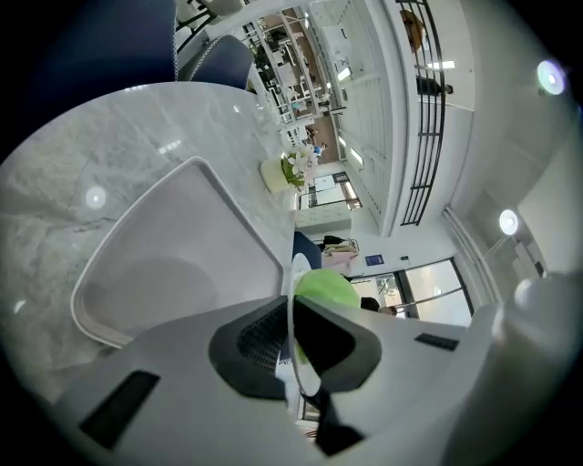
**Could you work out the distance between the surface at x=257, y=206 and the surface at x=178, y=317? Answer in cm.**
approximately 33.5 centimeters

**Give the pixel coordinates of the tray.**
x=181, y=255

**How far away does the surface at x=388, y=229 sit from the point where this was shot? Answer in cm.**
approximately 316.9 centimeters

